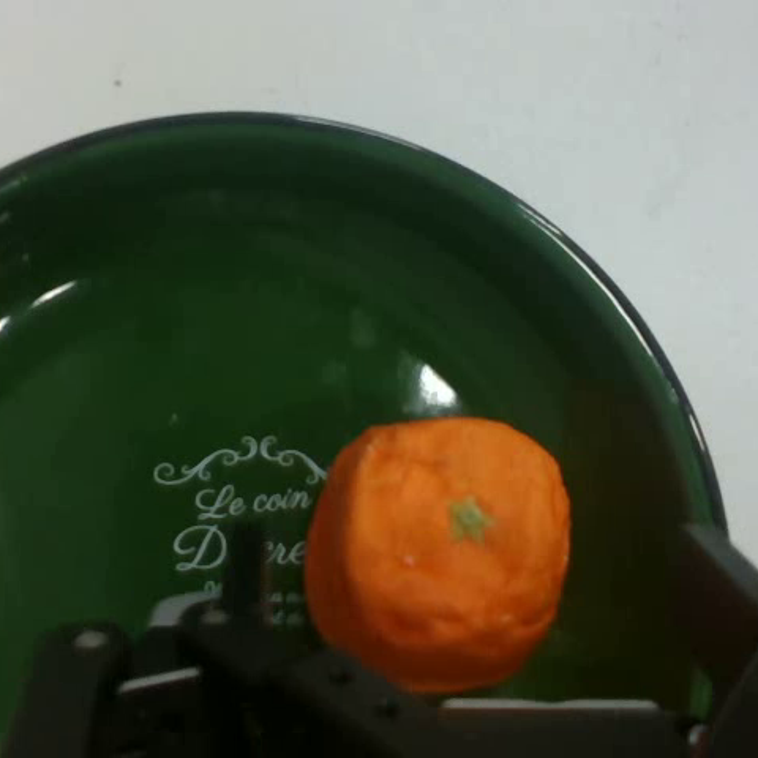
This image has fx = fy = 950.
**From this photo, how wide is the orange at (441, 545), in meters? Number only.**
0.060

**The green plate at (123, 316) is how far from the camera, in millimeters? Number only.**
261

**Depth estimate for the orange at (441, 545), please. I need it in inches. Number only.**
7.6

